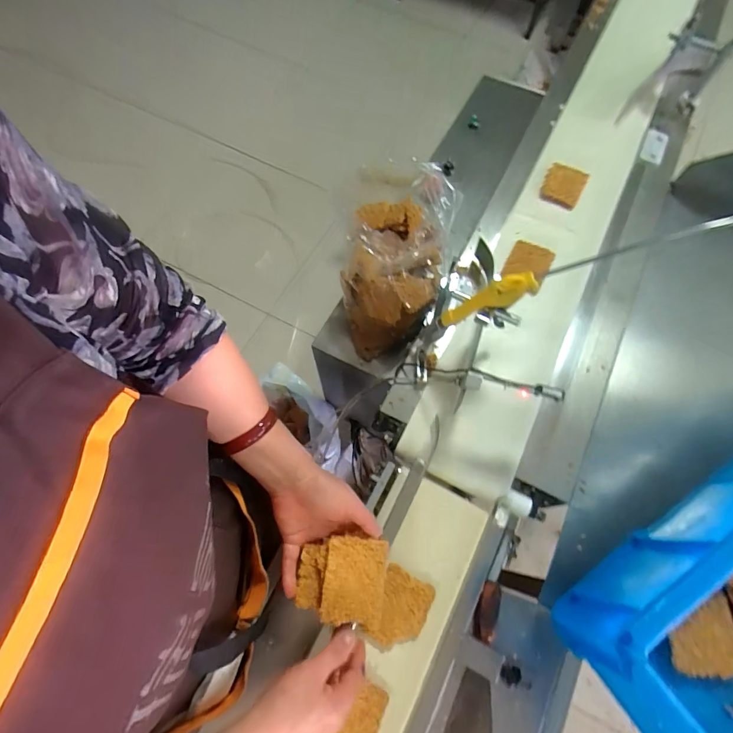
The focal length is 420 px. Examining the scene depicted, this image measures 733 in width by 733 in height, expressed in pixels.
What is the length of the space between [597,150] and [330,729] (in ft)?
3.272

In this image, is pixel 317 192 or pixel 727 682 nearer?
pixel 727 682

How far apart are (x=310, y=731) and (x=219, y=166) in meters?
1.540

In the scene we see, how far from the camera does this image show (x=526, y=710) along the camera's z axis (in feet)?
1.616

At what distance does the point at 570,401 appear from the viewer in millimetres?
632

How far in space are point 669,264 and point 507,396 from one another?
1.896 feet

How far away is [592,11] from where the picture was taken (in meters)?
0.974

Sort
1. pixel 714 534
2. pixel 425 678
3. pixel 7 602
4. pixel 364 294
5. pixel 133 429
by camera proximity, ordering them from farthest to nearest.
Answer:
pixel 364 294 > pixel 425 678 > pixel 714 534 > pixel 133 429 > pixel 7 602

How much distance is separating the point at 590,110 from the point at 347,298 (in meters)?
0.667

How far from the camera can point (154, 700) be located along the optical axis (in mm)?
245

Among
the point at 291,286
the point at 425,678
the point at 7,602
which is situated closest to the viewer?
the point at 7,602

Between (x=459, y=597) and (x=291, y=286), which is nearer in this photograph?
(x=459, y=597)

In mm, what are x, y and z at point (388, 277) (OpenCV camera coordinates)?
(34, -138, 650)

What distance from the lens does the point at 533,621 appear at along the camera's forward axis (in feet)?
1.745

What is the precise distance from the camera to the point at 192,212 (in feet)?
5.271

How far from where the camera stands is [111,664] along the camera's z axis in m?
0.202

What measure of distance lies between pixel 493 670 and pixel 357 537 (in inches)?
8.71

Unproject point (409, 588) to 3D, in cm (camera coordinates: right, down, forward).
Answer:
(5.3, 27.8, 52.8)

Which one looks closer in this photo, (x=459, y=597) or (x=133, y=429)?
(x=133, y=429)

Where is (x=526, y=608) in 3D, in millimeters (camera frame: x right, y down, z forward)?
(209, 316, 551)

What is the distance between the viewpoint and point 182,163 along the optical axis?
1.484 m

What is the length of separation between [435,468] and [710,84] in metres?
0.940

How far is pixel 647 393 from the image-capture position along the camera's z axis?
113.0cm
